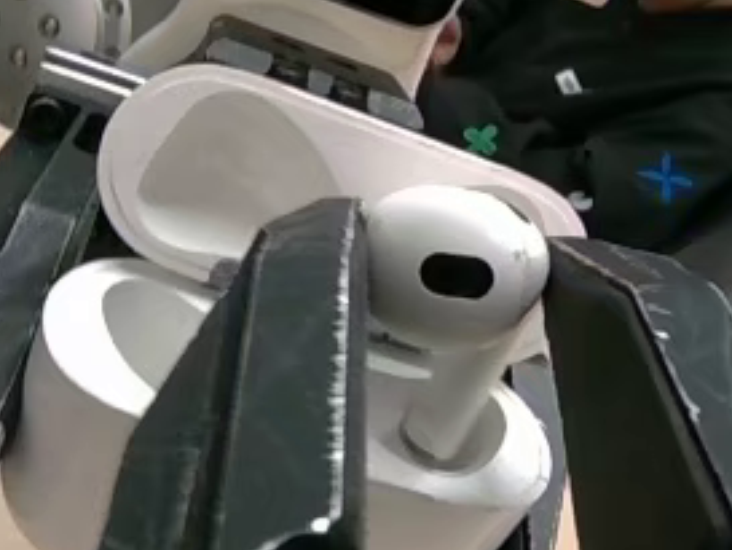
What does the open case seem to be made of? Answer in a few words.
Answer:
Smooth, hard plastic
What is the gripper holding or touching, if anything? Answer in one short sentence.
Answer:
The gripper is holding a white earbud.
What depth does the camera see the open white case seen at (84, 444) at?
Answer:
9.7 centimeters
Give me the range from the camera to the earbud seen at (451, 277).
Answer:
9.9 centimeters
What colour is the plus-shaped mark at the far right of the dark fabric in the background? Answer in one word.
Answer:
Blue
